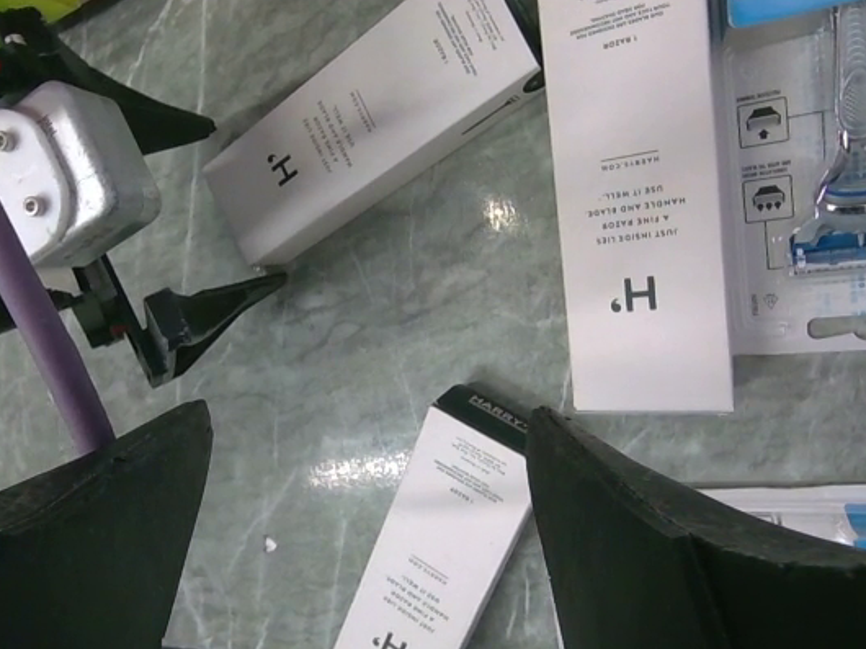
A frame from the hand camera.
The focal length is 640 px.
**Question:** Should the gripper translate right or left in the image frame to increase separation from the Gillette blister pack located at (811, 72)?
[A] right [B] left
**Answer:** [B] left

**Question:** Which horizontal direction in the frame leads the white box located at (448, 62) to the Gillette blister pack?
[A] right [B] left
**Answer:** [A] right

